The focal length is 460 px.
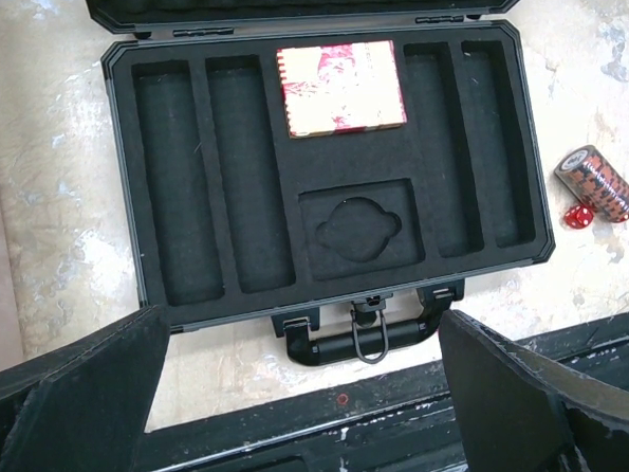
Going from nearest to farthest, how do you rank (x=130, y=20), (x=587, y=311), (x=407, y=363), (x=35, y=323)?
(x=130, y=20), (x=35, y=323), (x=407, y=363), (x=587, y=311)

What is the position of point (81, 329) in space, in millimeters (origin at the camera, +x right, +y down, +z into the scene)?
(-182, 73, 358)

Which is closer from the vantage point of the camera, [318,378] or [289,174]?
[289,174]

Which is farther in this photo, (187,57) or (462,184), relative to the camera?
(462,184)

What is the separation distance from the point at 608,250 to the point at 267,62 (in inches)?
14.94

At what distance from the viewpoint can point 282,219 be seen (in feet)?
1.147

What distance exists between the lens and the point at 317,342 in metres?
0.370

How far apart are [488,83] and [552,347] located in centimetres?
25.9

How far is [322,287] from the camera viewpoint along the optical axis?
0.340 metres

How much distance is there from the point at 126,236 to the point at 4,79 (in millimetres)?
151

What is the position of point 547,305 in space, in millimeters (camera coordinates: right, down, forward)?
(227, 67, 436)

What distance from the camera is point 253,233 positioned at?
1.158 feet

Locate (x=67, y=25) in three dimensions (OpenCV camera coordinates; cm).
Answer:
(-19.7, -16.7, 36.6)

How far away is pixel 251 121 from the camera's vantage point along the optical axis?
360mm

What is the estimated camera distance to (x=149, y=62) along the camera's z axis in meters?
0.329

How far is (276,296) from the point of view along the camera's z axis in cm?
33.4

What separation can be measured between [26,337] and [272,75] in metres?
0.273

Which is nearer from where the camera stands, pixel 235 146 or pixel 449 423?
pixel 235 146

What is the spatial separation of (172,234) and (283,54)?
156 mm

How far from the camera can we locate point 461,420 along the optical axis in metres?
0.123

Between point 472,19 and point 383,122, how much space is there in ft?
0.449

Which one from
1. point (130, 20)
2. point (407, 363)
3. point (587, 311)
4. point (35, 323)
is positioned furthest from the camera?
point (587, 311)

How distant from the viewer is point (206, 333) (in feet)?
1.234
